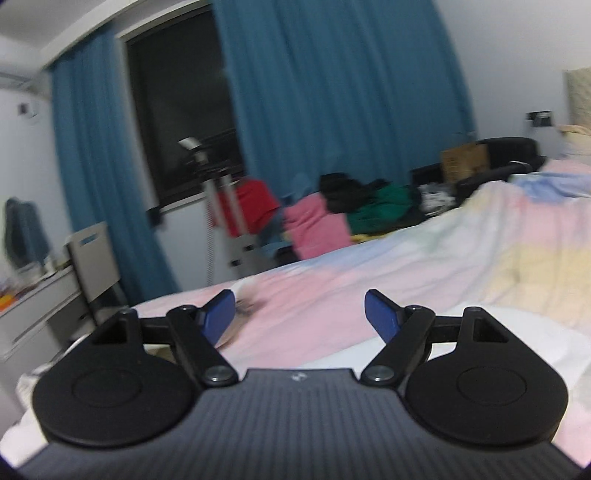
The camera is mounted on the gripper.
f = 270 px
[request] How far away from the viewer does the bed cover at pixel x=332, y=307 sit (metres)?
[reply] 0.48 m
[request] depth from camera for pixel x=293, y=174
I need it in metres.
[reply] 1.69 m
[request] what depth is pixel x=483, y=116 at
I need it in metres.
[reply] 1.47 m
